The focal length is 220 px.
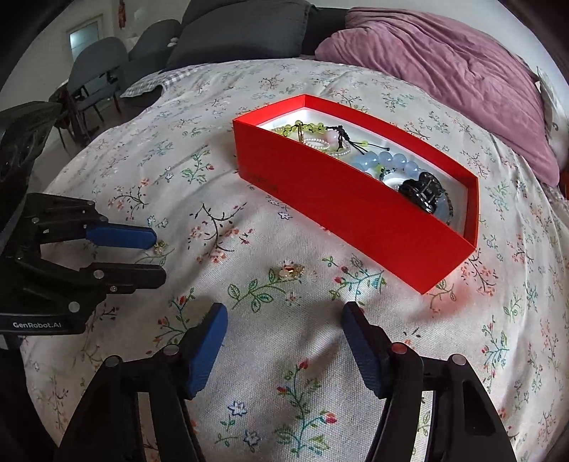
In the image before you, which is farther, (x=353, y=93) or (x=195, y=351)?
(x=353, y=93)

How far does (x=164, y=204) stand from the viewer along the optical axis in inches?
6.49

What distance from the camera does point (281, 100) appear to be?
0.939ft

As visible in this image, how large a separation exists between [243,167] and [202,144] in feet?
0.265

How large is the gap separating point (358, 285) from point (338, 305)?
19 millimetres

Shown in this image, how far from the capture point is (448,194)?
128 mm

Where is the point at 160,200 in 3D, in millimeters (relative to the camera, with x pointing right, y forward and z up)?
(-110, 167, 44)

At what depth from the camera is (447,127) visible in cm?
23.7

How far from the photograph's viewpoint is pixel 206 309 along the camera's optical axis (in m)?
0.120

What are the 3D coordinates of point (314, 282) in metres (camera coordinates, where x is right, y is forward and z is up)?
(0.017, 0.129, -0.019)

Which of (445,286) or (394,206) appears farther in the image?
(445,286)

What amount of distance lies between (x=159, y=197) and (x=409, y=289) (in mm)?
211

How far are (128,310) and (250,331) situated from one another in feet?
0.271

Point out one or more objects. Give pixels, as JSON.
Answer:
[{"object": "purple pillow", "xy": [444, 71]}]

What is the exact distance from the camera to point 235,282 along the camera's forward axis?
0.130 m

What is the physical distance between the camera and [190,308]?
119 millimetres

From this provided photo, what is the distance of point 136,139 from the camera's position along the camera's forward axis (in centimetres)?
25.5

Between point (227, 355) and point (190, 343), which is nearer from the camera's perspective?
point (190, 343)
